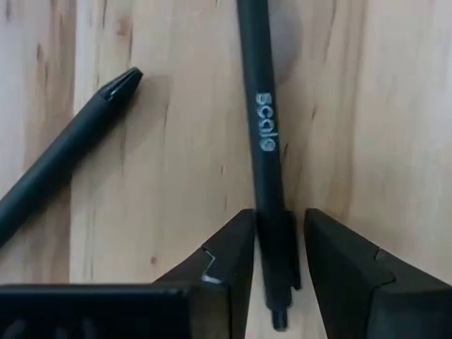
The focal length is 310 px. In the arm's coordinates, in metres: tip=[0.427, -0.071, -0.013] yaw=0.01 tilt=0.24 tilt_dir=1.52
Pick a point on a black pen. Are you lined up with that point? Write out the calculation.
Black pen: pixel (46, 175)
Where the gripper would land: (285, 225)
Gap right in the image ≈ -0.079 m
Gap up in the image ≈ 0.019 m
Image right, in the arm's axes = (cos(yaw), sin(yaw)) = (cos(0.01), sin(0.01)) = (1.000, 0.010)
Image up, in the arm's axes = (-sin(yaw), cos(yaw)) = (-0.010, 1.000)
Move = gap right · image right + gap up · image up = -0.079 · (1.000, 0.010) + 0.019 · (-0.010, 1.000) = (-0.079, 0.018) m
Goal = tip + move = (0.427, -0.071) + (-0.079, 0.018) = (0.348, -0.053) m
Length of the move = √((-0.079)² + 0.018²) = 0.081 m
Lined up (within 0.02 m)? 0.081 ≥ 0.02, so no
